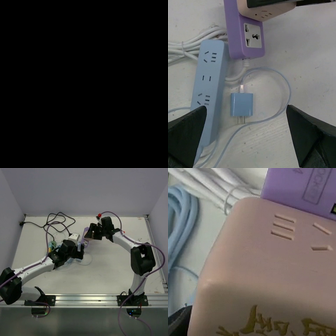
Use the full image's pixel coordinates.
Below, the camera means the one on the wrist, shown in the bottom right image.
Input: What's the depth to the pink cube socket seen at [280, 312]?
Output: The pink cube socket seen at [280, 312] sits about 10.4 cm away.
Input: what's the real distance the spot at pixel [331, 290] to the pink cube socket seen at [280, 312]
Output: That's roughly 1.8 cm.
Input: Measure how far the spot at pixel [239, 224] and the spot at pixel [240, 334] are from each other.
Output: My estimate is 4.0 cm.
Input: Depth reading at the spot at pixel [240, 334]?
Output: 11.1 cm or so.
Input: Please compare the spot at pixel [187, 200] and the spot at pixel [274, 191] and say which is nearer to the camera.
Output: The nearer one is the spot at pixel [274, 191].
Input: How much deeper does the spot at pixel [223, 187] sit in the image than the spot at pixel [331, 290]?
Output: Something like 18.4 cm.
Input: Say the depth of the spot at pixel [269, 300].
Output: Estimated at 10.3 cm.
